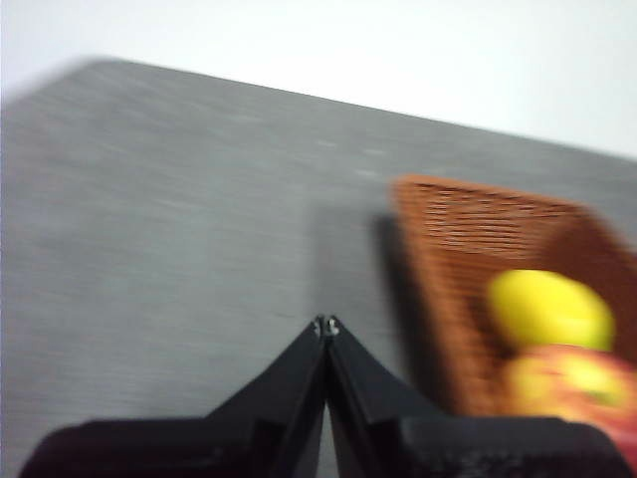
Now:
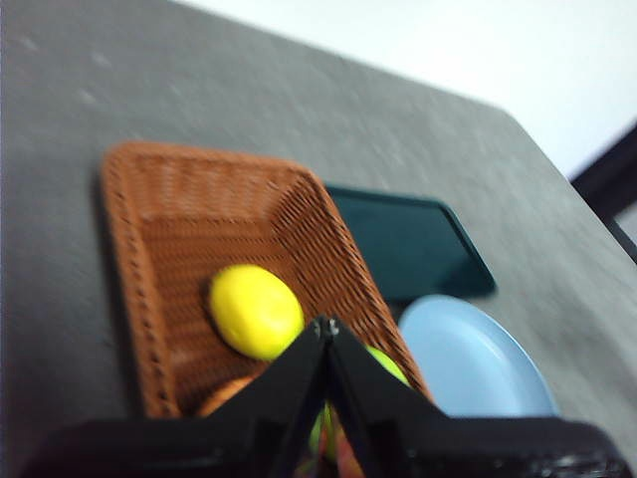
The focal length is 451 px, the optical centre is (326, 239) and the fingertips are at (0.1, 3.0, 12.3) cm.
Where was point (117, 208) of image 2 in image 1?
[408, 223]
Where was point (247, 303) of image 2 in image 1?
[538, 298]
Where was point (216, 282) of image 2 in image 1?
[497, 288]
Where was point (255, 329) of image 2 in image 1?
[551, 323]
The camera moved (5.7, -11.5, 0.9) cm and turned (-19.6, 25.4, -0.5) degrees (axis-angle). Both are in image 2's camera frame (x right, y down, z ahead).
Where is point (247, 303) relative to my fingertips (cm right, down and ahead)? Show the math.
In image 1: (538, 298)
Lens distortion: small
With the camera's turn undone = (538, 298) rotated by (19.6, -25.4, 0.5) degrees = (324, 142)
Shift in y = 142 − 303 = -161 px
Pixels from centre = 142 − 239 = -97 px
Depth = (focal length × move down − pixels from centre × move ahead) ÷ shift = (451 × (-11.5) − (-97) × 0.9) ÷ (-161) = (-5186.5 − (-87.3)) ÷ (-161) = -5099.2 ÷ (-161) = 31.7 cm
Right of the camera = (x − centre x) × depth ÷ focal length = (247 − 326) × 31.7 ÷ 451 = -5.6 cm
Down from the camera = (y − centre y) × depth ÷ focal length = (303 − 239) × 31.7 ÷ 451 = 4.5 cm
From the fingertips = (right, down, depth) − fingertips = (-5.6, 4.5, 31.7) − (0.1, 3.0, 12.3) = (-5.7, 1.5, 19.4) cm
Between the fingers? no
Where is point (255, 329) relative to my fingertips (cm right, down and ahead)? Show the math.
In image 1: (551, 323)
Lens distortion: small
With the camera's turn undone = (551, 323) rotated by (19.6, -25.4, 0.5) degrees = (333, 165)
Shift in y = 165 − 329 = -164 px
Pixels from centre = 165 − 239 = -74 px
Depth = (focal length × move down − pixels from centre × move ahead) ÷ shift = (451 × (-11.5) − (-74) × 0.9) ÷ (-164) = (-5186.5 − (-66.6)) ÷ (-164) = -5119.9 ÷ (-164) = 31.2 cm
Right of the camera = (x − centre x) × depth ÷ focal length = (255 − 326) × 31.2 ÷ 451 = -4.9 cm
Down from the camera = (y − centre y) × depth ÷ focal length = (329 − 239) × 31.2 ÷ 451 = 6.2 cm
From the fingertips = (right, down, depth) − fingertips = (-4.9, 6.2, 31.2) − (0.1, 3.0, 12.3) = (-5.0, 3.2, 18.9) cm
Between the fingers? no
